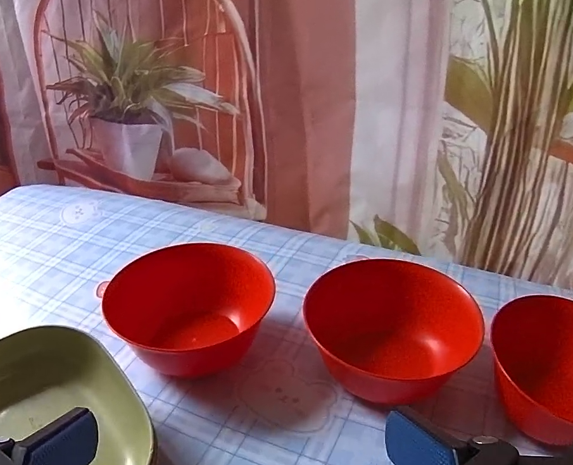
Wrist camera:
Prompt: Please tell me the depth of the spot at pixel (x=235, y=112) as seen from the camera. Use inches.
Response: 22.8

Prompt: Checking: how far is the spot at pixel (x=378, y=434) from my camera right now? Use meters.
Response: 0.277

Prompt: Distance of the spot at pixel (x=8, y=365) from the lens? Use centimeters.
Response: 26.8

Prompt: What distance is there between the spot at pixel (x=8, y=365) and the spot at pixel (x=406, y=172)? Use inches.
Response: 17.1

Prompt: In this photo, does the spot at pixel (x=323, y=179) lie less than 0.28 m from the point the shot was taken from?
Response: nope

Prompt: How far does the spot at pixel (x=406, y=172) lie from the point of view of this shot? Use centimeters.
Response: 51.8

